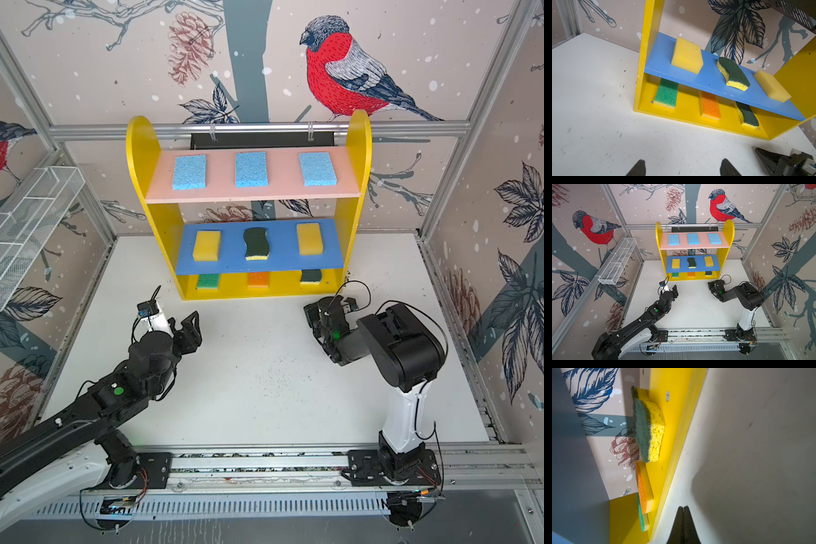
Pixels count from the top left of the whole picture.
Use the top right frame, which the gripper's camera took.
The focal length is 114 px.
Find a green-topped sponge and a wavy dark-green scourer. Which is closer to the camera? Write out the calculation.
Green-topped sponge: at (666, 93), depth ≈ 36.0 cm
Wavy dark-green scourer: at (734, 73), depth ≈ 30.3 cm
Compare the depths: 30.3 < 36.0
Closer: wavy dark-green scourer
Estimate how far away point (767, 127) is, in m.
0.452
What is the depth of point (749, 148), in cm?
38.4
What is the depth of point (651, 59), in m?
0.251
